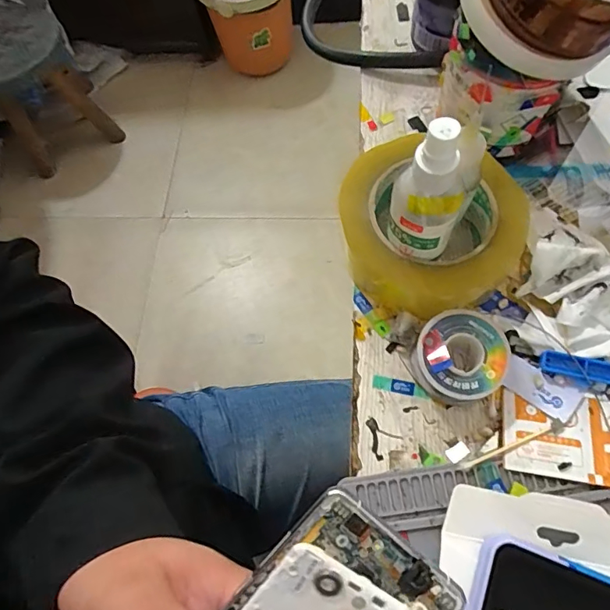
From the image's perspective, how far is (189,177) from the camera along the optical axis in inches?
51.05

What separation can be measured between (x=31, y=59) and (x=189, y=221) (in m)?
0.521

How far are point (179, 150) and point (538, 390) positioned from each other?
1.297 meters

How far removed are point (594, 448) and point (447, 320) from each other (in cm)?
11.3

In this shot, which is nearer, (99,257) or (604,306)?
(604,306)

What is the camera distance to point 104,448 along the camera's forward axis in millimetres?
251

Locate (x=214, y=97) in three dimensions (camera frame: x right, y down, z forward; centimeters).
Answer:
(-28.3, -65.7, 144.8)

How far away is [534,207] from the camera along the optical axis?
1.014 feet

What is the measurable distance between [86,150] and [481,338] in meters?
1.453

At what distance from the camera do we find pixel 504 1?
247mm

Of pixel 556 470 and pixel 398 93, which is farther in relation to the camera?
pixel 398 93

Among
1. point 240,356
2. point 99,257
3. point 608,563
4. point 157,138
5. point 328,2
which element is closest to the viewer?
point 608,563

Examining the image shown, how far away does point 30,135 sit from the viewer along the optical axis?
130.8 cm

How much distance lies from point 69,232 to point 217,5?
2.298 ft

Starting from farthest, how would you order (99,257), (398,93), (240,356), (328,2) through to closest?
(99,257) > (240,356) > (328,2) > (398,93)

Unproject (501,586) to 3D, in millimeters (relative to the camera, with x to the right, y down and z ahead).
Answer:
(99, 141, 238)

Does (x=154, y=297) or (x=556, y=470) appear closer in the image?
(x=556, y=470)

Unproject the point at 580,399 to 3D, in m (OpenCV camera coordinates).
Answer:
(0.171, 0.058, 0.284)

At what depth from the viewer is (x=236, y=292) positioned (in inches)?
45.57

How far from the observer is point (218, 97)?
145.1 cm

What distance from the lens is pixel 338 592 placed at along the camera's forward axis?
0.152 m

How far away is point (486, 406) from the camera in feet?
0.965

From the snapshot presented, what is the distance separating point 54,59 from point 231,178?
53.9cm
